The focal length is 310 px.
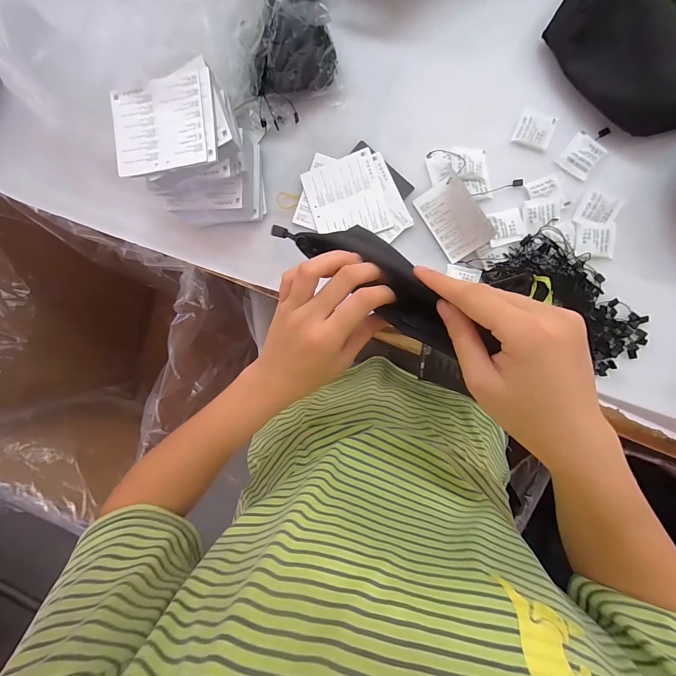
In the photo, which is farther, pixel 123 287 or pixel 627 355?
pixel 123 287

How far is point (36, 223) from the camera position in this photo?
692mm

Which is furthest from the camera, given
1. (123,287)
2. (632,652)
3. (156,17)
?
(123,287)

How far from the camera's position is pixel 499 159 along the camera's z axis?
35.8 centimetres

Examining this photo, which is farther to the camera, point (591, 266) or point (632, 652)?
point (591, 266)

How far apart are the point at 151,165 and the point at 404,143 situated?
0.283m

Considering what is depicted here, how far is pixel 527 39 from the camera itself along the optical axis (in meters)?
0.345

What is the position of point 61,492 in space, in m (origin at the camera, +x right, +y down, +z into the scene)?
(-0.590, 0.328, 0.659)

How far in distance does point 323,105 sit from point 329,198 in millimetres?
114

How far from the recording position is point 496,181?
1.184 ft

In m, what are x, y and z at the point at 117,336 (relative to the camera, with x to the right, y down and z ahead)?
(-0.638, -0.005, 0.897)

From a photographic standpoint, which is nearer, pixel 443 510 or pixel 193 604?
pixel 193 604

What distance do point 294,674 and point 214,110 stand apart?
0.430 meters

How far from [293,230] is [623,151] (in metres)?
0.381

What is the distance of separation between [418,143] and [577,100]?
172mm

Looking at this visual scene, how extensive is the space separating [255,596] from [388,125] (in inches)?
18.30

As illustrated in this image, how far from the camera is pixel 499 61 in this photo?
13.91 inches

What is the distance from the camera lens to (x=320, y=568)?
0.653 ft

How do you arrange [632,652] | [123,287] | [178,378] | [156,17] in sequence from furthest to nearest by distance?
[123,287], [178,378], [156,17], [632,652]

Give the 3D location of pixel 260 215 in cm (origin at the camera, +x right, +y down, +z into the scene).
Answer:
(-9.8, -15.5, 39.2)

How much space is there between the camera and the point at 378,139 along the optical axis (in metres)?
0.377

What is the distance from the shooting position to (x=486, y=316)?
177 mm

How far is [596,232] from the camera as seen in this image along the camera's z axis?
0.344 meters
